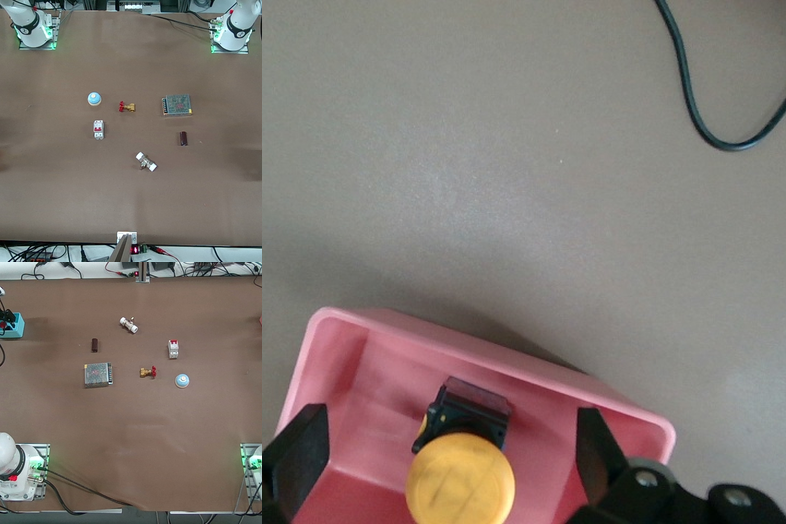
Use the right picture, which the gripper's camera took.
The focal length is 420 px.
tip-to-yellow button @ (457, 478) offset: Right by 0.001m / down by 0.014m / back by 0.018m
